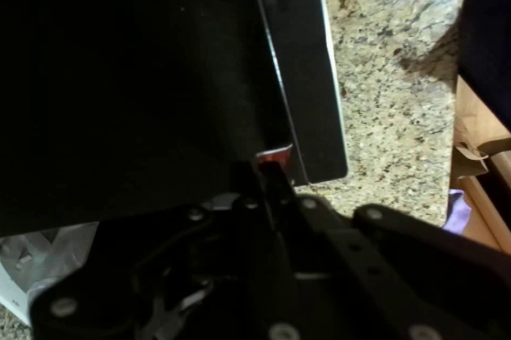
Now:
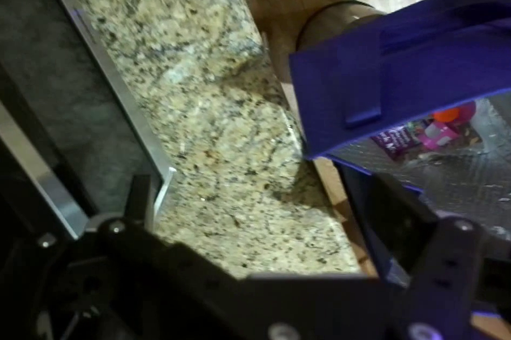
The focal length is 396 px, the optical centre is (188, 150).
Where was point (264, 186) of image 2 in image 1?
[395, 51]
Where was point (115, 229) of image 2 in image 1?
on the gripper
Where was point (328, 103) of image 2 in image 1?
out of view
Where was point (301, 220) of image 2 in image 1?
[418, 94]
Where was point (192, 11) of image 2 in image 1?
out of view
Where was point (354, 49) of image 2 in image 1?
out of view
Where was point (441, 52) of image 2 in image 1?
out of view
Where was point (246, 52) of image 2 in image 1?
out of view
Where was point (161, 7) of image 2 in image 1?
out of view
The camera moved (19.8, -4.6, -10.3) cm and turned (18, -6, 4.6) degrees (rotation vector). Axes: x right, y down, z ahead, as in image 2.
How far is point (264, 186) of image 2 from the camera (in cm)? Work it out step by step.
Match in image 1: (395, 51)
Lens distortion: small
Without the rotation = (395, 51) rotated by (-18, 6, -4.6) degrees = (439, 157)
Shift in x = 439 − 264 = 175 px
Pixels from centre = 439 − 188 = 251 px
Depth = (focal length × move right − pixels from centre × move ahead) / shift = (396 × 19.8 − 251 × (-10.3)) / 175 = (7840.8 − (-2585.3)) / 175 = 10426.1 / 175 = 59.6 cm
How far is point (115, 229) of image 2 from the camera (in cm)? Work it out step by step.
Match in image 1: it moves with the camera, so can't triangulate
Depth by eye ≈ 11.3 cm
